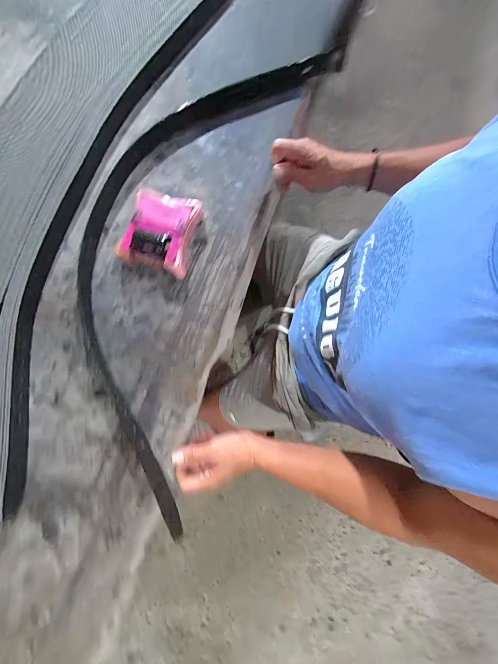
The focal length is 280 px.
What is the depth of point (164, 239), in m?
0.43
